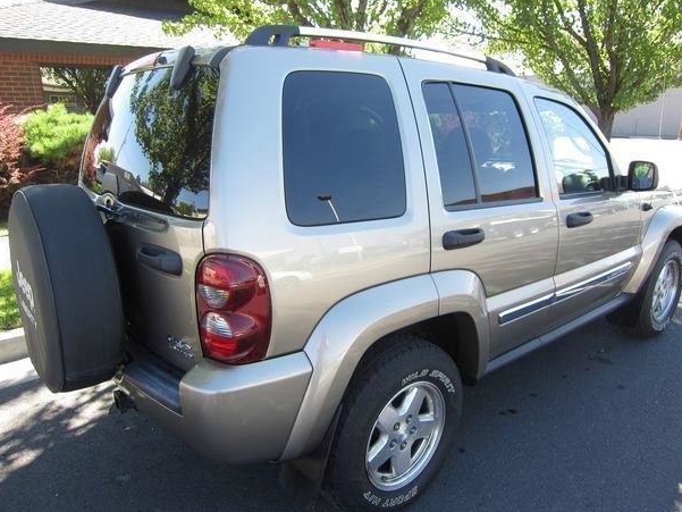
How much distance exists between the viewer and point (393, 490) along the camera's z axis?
244 cm

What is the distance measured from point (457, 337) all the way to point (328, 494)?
0.98 m

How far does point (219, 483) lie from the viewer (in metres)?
2.71

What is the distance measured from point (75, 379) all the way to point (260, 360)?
79 cm

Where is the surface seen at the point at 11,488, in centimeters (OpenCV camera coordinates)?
(-164, 116, 268)

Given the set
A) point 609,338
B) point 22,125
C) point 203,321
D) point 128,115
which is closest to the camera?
point 203,321

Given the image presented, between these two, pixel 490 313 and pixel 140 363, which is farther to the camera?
pixel 490 313

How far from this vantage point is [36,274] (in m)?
2.05

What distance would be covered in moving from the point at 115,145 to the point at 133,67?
0.45 metres

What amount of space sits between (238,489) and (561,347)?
9.17 ft

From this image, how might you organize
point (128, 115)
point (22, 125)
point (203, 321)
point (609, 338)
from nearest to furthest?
point (203, 321), point (128, 115), point (609, 338), point (22, 125)

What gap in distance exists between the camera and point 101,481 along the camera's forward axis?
2721mm

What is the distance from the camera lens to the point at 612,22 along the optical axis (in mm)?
8088

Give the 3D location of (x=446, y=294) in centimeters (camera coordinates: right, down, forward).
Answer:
(47, 17, 239)

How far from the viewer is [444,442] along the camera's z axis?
2.65m

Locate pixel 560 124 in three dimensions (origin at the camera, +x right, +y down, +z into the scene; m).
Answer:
(1.36, -0.82, 3.31)

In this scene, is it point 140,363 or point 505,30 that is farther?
point 505,30

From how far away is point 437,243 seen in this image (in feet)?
7.76

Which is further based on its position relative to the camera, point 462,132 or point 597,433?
point 597,433

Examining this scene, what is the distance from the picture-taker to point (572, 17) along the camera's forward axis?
8448mm

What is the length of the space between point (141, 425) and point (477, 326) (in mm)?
2086

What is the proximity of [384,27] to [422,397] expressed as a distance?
177 inches

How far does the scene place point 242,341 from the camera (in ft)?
6.30
